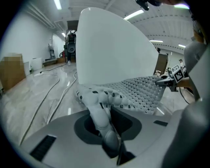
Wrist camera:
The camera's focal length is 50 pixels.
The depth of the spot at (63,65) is 1.27m.
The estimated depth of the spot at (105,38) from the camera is 0.24m.
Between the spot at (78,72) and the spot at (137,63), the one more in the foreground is the spot at (78,72).
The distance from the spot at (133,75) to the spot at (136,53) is 0.24m.
